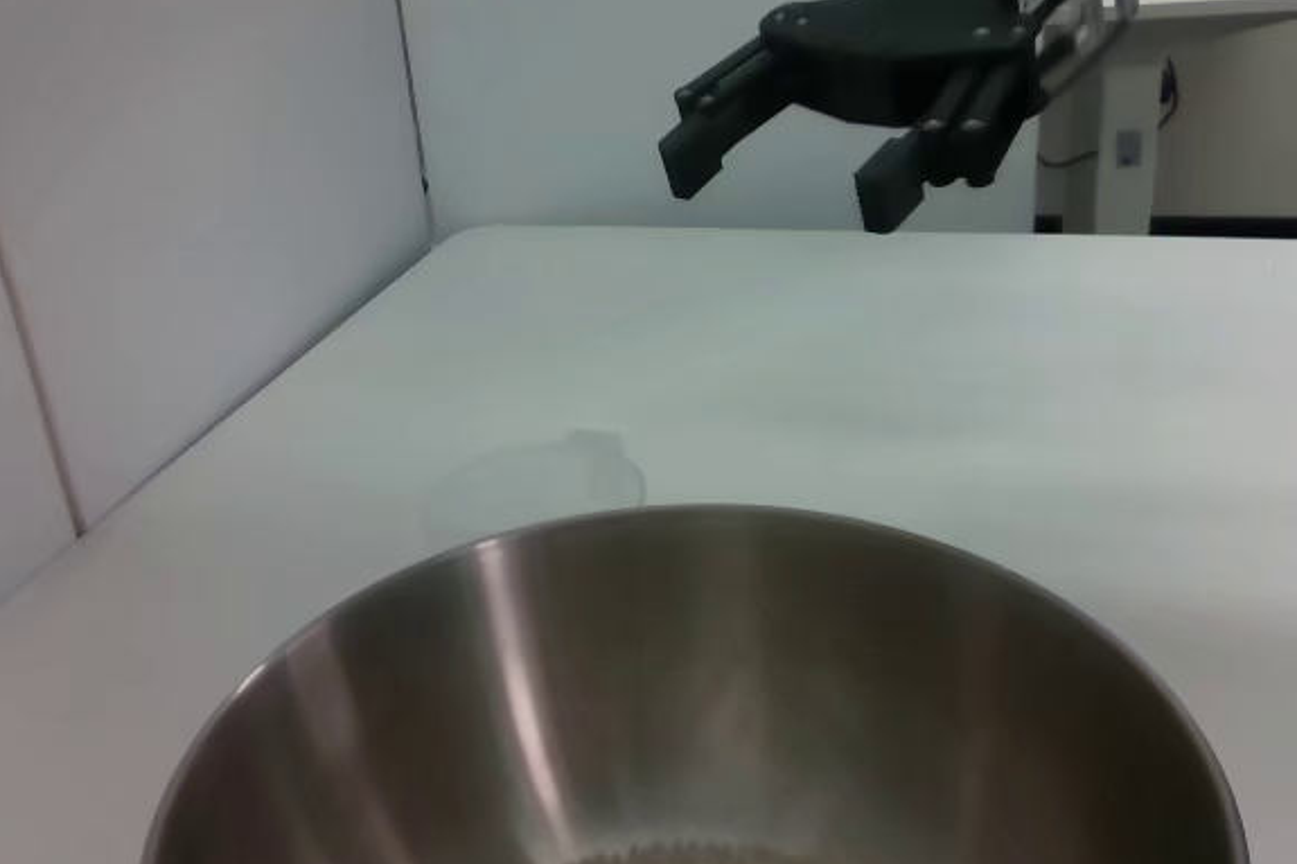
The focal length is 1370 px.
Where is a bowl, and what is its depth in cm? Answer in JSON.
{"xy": [711, 682], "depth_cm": 39.3}
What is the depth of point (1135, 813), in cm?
30.2
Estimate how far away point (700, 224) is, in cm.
89.9
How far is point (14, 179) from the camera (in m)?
0.546
